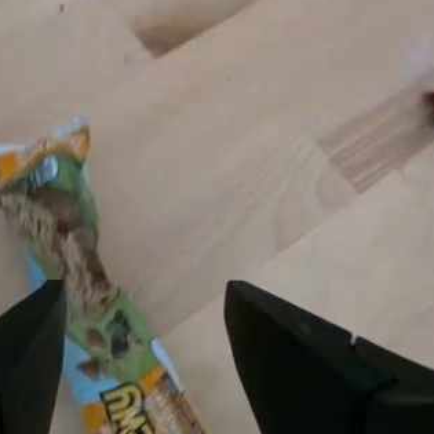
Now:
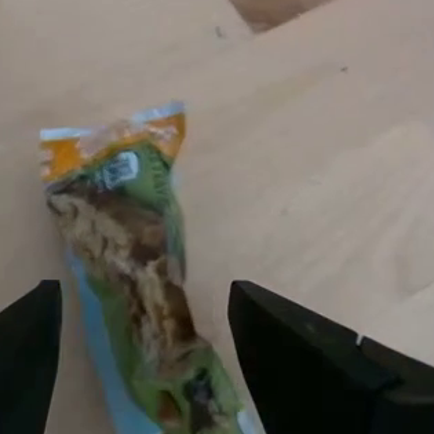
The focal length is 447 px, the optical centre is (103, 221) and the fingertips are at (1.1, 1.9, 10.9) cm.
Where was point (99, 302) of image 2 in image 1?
[38, 266]
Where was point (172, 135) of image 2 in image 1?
[82, 143]
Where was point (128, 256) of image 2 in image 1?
[55, 232]
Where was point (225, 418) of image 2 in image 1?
[140, 344]
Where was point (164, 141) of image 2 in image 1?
[76, 147]
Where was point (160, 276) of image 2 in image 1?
[77, 242]
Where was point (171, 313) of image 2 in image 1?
[87, 269]
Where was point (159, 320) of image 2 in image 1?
[80, 275]
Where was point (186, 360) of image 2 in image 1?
[105, 304]
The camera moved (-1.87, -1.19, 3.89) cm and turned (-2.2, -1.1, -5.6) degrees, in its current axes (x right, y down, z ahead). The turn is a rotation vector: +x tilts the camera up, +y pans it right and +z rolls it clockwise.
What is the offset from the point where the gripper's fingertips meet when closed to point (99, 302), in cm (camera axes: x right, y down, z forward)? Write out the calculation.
Match in image 1: (38, 266)
Lens distortion: small
With the camera's turn undone = (38, 266) rotated by (2.2, 1.1, 5.6) degrees = (44, 243)
Disparity in y = 243 - 302 = -59 px
Pixels from centre = 243 - 221 = 22 px
Depth = (focal length × move down - pixels from centre × move ahead) / disparity = (447 × (-1.19) - 22 × 3.89) / (-59) = (-531.93 - 85.58) / (-59) = -617.51 / (-59) = 10.5 cm
Right of the camera = (x - centre x) × depth / focal length = (99 - 103) × 10.5 / 447 = -0.1 cm
Down from the camera = (y - centre y) × depth / focal length = (302 - 221) × 10.5 / 447 = 1.9 cm
From the fingertips = (right, down, depth) - fingertips = (-0.1, 1.9, 10.5) - (1.1, 1.9, 10.9) = (-1.2, 0.0, -0.4) cm
Is that point where the fingertips would close? yes
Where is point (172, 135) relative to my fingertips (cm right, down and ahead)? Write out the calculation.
Match in image 1: (82, 143)
Lens distortion: small
With the camera's turn undone = (82, 143) rotated by (2.2, 1.1, 5.6) degrees = (99, 124)
Disparity in x = 99 - 172 = -73 px
Pixels from centre = 99 - 103 = -4 px
Depth = (focal length × move right - pixels from centre × move ahead) / disparity = (447 × (-1.87) - (-4) × 3.89) / (-73) = (-835.89 - (-15.56)) / (-73) = -820.33 / (-73) = 11.2 cm
Right of the camera = (x - centre x) × depth / focal length = (172 - 103) × 11.2 / 447 = 1.7 cm
Down from the camera = (y - centre y) × depth / focal length = (135 - 221) × 11.2 / 447 = -2.2 cm
From the fingertips = (right, down, depth) - fingertips = (1.7, -2.2, 11.2) - (1.1, 1.9, 10.9) = (0.6, -4.1, 0.3) cm
Is that point where the fingertips would close? no
